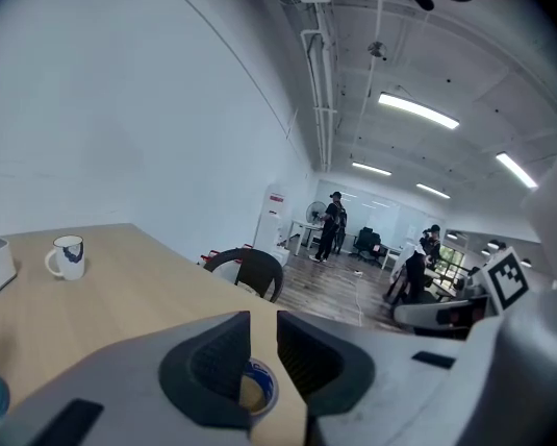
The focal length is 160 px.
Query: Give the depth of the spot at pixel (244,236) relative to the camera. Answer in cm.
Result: 198.2 cm.
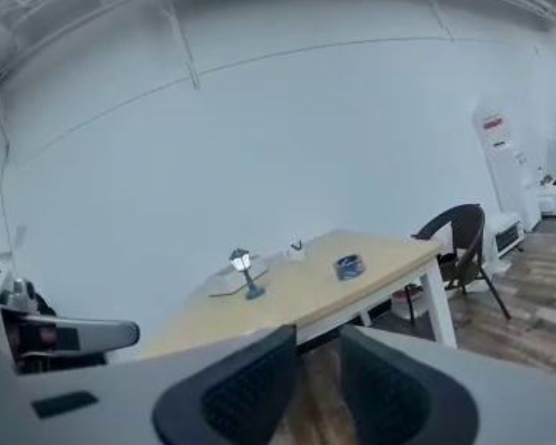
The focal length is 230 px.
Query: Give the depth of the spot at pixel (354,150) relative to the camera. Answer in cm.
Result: 160.9 cm.
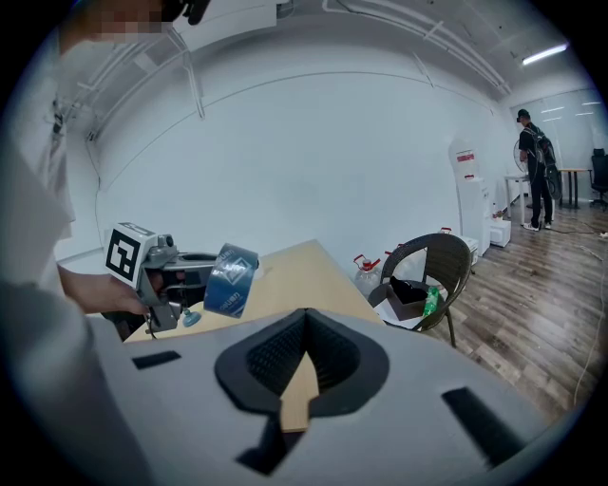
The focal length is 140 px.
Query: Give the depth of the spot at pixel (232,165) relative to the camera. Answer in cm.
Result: 94.3 cm.
